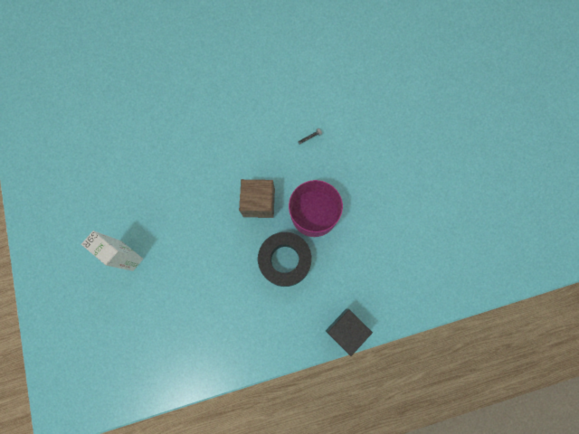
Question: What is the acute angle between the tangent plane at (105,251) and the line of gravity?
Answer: 90°

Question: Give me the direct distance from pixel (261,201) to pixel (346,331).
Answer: 17 cm

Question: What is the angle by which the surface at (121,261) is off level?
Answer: 90°

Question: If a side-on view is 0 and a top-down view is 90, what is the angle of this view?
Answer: 77°

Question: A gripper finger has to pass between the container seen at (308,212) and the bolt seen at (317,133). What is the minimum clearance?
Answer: 6 cm

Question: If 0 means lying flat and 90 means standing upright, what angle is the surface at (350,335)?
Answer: 0°

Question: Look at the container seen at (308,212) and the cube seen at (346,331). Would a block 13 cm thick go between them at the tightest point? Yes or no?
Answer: No

